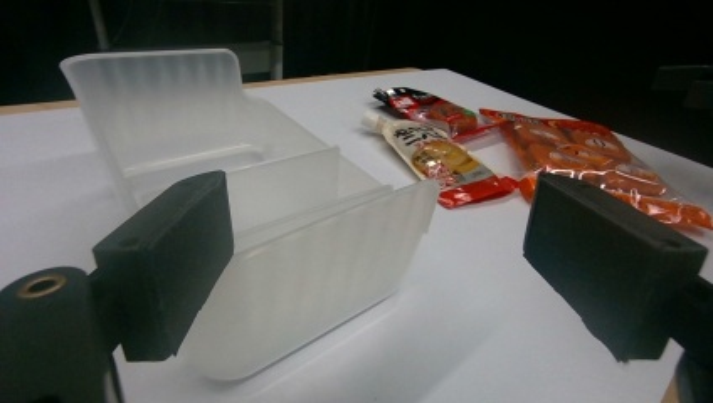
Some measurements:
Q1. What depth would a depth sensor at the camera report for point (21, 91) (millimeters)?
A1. 1627

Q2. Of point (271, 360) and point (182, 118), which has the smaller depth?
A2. point (271, 360)

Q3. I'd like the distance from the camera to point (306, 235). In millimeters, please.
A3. 135

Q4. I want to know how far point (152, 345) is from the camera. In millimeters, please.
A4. 66

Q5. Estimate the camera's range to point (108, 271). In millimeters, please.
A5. 62

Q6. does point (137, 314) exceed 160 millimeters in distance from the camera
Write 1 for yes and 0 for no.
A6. 0

